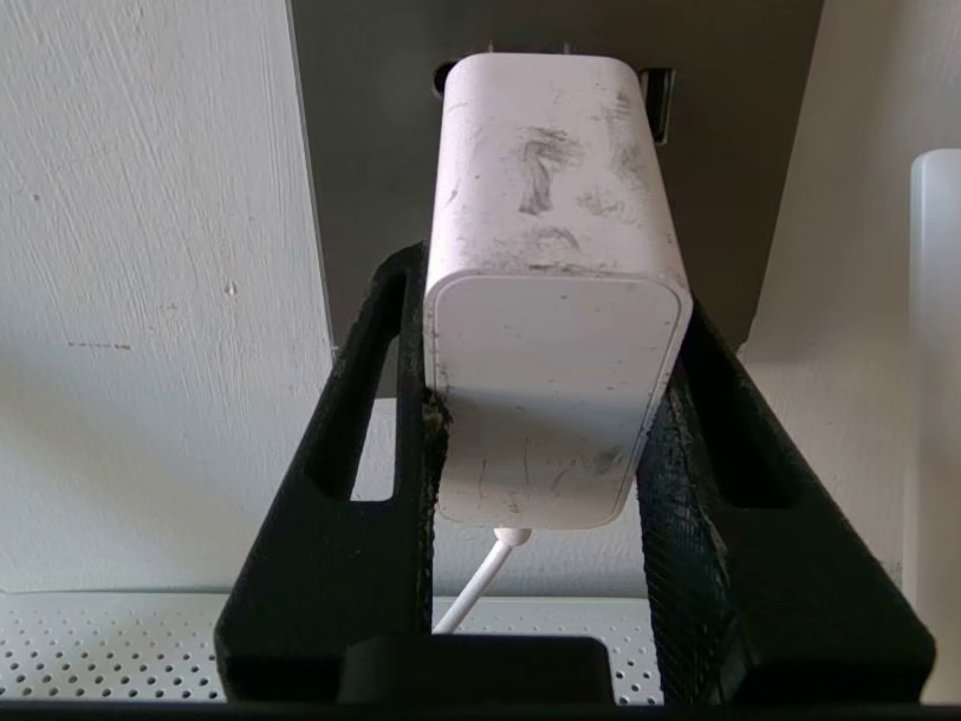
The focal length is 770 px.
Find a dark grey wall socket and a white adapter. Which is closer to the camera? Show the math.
Dark grey wall socket: pixel (687, 1), depth ≈ 12.2 cm
White adapter: pixel (556, 309), depth ≈ 9.0 cm
Depths: 9.0 < 12.2
Closer to the camera: white adapter
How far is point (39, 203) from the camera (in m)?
0.145
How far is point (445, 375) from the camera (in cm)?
9.7
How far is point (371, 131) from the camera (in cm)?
13.1
